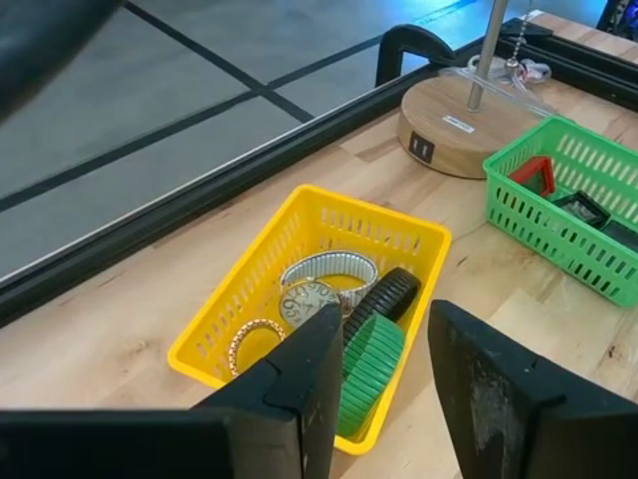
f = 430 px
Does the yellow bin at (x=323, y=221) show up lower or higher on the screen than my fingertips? higher
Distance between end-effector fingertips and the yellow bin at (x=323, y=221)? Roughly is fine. 8 in
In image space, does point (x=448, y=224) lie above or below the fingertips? above
